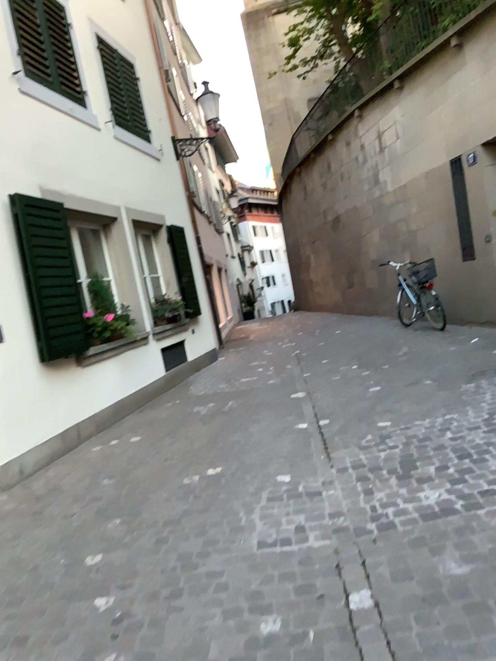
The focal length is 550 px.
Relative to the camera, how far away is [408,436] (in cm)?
394

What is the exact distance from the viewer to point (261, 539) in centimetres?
285

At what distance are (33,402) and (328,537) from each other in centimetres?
302

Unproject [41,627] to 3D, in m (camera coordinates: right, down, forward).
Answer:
(-0.88, 1.31, 2.36)

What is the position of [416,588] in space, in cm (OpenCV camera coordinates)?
(67, 106, 219)

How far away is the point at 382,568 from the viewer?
239 centimetres

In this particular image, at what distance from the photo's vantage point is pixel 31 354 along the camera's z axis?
190 inches

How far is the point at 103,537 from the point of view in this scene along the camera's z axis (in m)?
3.15

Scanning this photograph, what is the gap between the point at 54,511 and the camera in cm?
366

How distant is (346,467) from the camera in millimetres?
3641

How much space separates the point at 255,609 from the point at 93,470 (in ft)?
8.13

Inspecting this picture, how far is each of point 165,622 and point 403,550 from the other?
1090mm

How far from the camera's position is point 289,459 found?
3998mm

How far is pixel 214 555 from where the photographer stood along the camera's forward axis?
2752mm

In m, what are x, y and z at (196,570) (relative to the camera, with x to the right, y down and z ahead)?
(-0.24, 1.18, 2.62)
